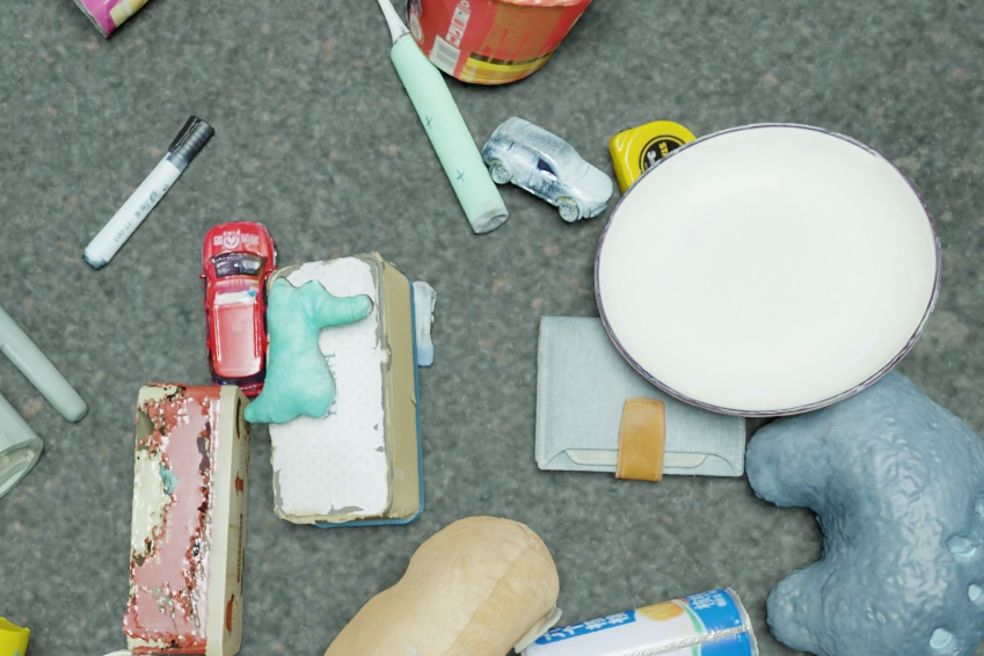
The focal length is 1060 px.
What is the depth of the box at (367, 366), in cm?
68.0
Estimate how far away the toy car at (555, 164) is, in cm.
70.4
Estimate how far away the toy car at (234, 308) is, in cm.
71.5
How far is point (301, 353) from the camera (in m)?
0.630
